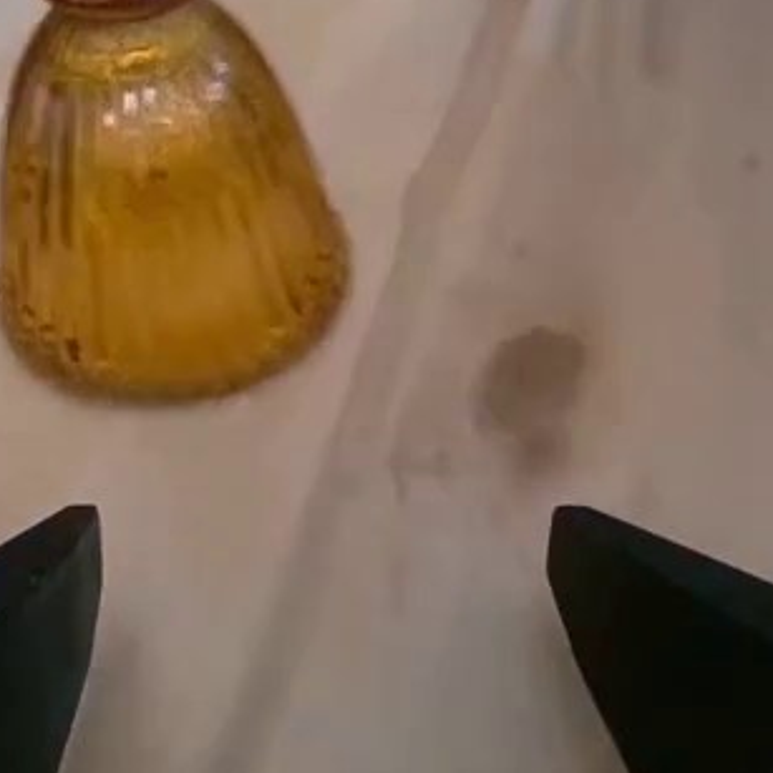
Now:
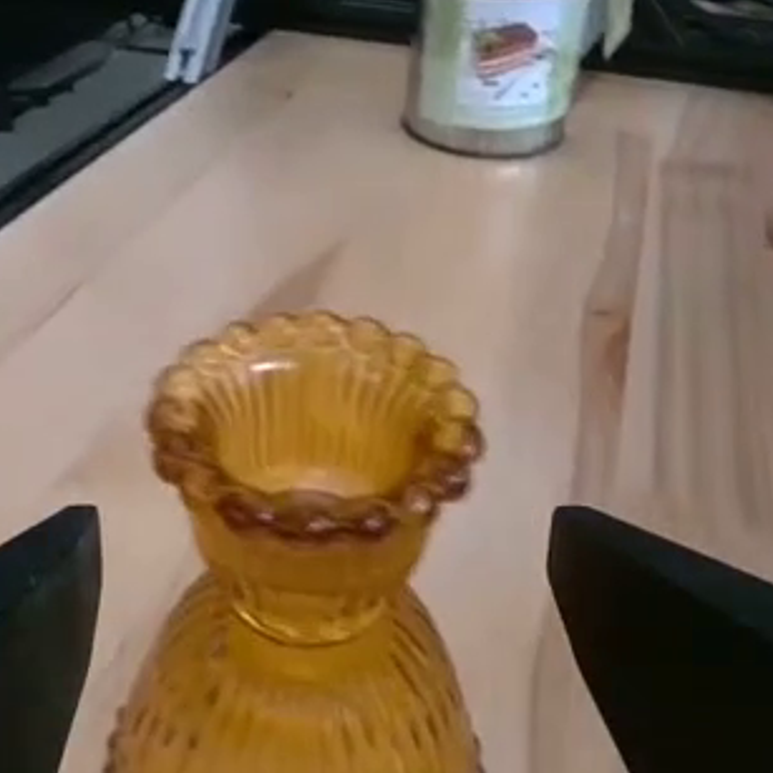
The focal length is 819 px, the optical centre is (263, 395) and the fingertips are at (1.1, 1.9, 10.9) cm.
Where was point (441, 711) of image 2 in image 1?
[276, 137]
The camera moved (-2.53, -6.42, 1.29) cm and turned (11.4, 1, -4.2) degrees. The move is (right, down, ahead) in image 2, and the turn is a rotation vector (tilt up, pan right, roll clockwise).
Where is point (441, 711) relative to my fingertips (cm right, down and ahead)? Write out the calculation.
Match in image 1: (276, 137)
Lens distortion: small
Without the rotation = (276, 137) rotated by (-11.4, -1, 4.2) degrees = (274, 309)
Shift in y = 309 − 711 = -402 px
Pixels from centre = 309 − 395 = -86 px
Depth = (focal length × move down − pixels from centre × move ahead) ÷ shift = (819 × (-6.42) − (-86) × 1.29) ÷ (-402) = (-5257.98 − (-110.94)) ÷ (-402) = -5147.04 ÷ (-402) = 12.8 cm
Right of the camera = (x − centre x) × depth ÷ focal length = (441 − 263) × 12.8 ÷ 819 = 2.8 cm
Down from the camera = (y − centre y) × depth ÷ focal length = (711 − 395) × 12.8 ÷ 819 = 4.9 cm
Offset = (right, down, depth) − fingertips = (2.8, 4.9, 12.8) − (1.1, 1.9, 10.9) = (1.7, 3.0, 1.9) cm
Would the fingertips close on that exact spot? no
